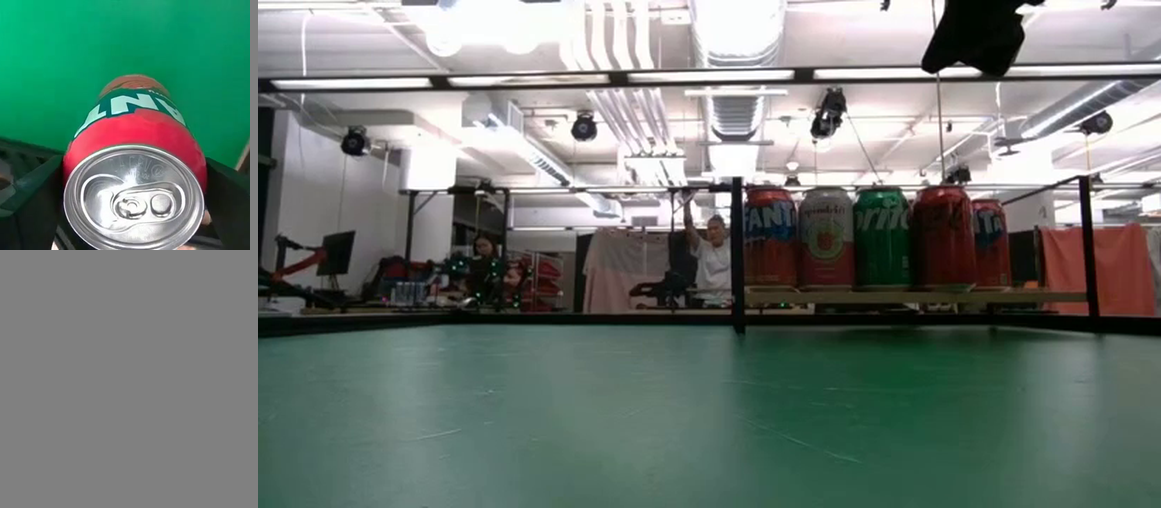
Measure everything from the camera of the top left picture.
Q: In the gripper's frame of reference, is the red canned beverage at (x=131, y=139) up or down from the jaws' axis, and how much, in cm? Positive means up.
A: 2.4
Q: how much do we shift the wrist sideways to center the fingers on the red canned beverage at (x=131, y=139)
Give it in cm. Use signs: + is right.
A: -0.3
